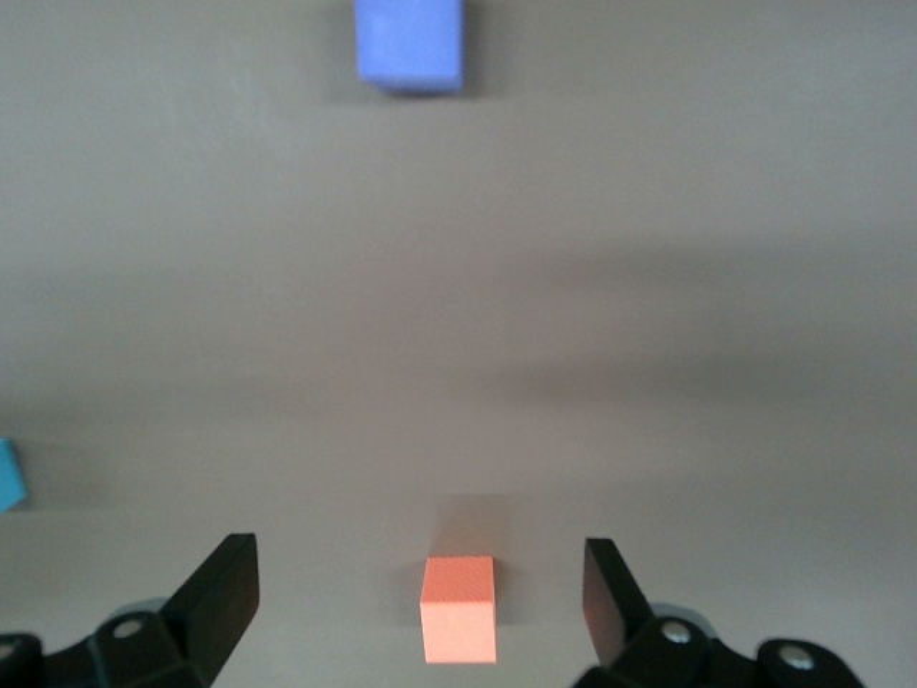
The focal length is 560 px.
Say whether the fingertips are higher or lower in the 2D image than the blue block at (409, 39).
Lower.
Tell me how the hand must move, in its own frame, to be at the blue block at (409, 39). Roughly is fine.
Left: 2 cm; up: 22 cm; forward: 18 cm.
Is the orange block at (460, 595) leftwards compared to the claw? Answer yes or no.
No.
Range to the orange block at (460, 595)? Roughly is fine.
46 cm.
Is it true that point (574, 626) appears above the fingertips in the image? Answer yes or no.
No.
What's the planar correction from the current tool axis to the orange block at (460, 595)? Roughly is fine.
Right: 1 cm; down: 18 cm.
